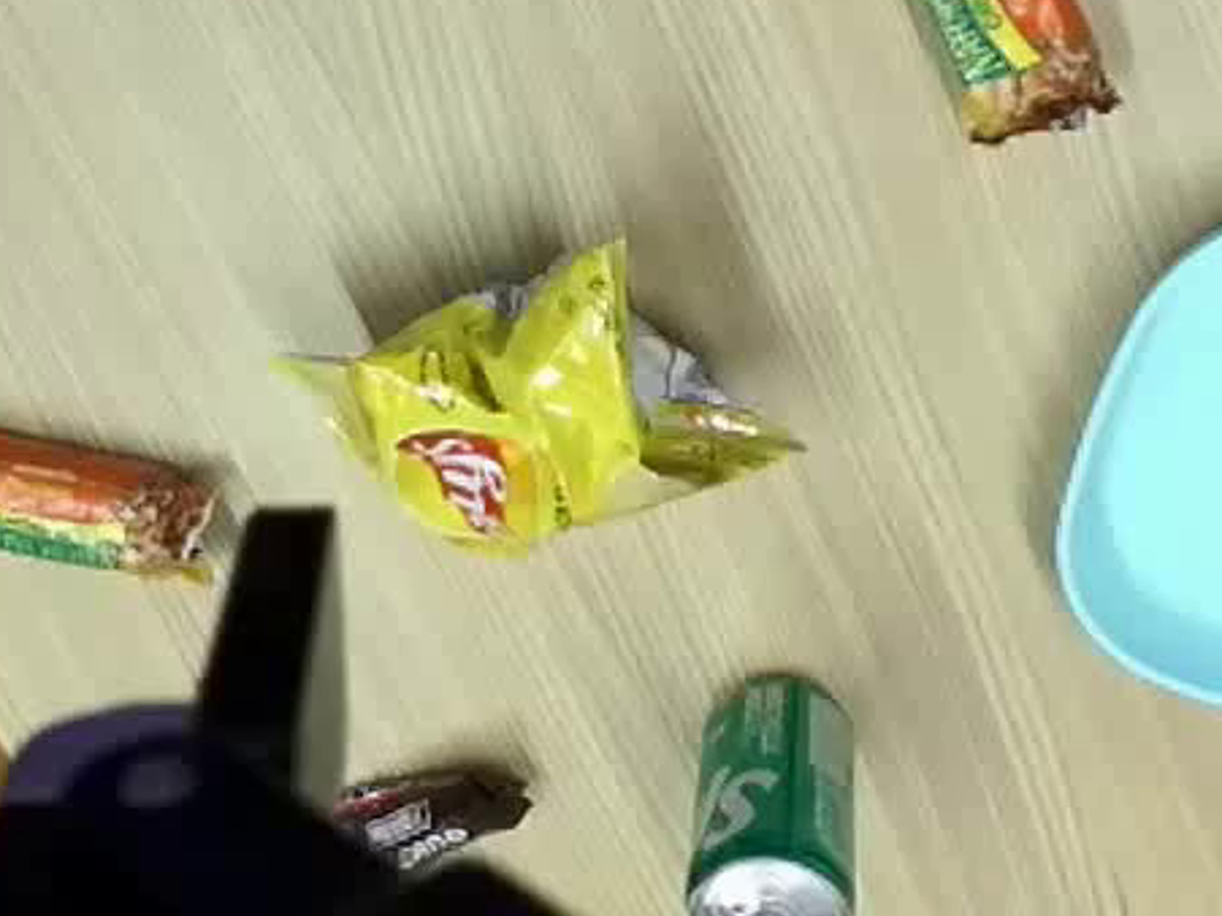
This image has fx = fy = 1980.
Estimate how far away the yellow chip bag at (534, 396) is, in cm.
65.7
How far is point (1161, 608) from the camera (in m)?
0.696
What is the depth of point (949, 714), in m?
0.738
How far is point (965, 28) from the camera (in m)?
0.597
